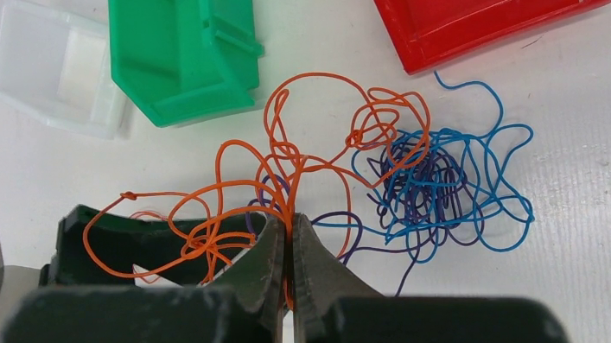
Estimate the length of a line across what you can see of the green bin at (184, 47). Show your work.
Real span ≈ 13.5 cm
Edges: (110, 47), (255, 40)
Span in pixels = √((255 - 110)² + (47 - 40)²) = 145 px
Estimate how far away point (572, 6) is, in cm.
21.6
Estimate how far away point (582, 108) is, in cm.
23.8
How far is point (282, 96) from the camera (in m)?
0.35
